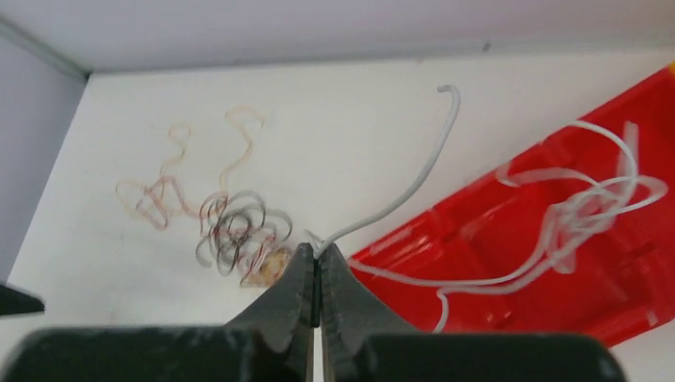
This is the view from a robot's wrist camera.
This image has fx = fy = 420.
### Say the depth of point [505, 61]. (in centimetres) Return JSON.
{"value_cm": 52.1}

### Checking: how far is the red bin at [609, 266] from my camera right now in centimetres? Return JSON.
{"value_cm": 39.5}

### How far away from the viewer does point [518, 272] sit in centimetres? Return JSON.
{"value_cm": 43.0}

